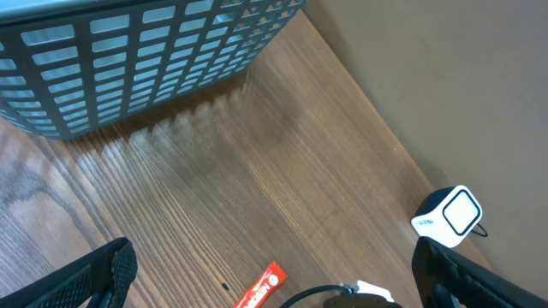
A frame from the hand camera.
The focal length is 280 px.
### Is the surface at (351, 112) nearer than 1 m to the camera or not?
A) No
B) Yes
B)

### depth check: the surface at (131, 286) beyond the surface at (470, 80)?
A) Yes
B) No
B)

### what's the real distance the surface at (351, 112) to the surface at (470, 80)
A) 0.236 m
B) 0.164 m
A)

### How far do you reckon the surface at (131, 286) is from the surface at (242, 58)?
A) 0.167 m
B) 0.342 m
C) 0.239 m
B)

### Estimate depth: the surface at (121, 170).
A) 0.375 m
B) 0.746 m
A)

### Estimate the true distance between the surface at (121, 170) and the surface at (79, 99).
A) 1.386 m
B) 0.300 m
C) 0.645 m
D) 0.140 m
D)

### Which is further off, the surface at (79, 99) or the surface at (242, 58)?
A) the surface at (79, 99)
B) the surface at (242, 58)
B)

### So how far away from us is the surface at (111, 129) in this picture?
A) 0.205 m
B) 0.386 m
B)

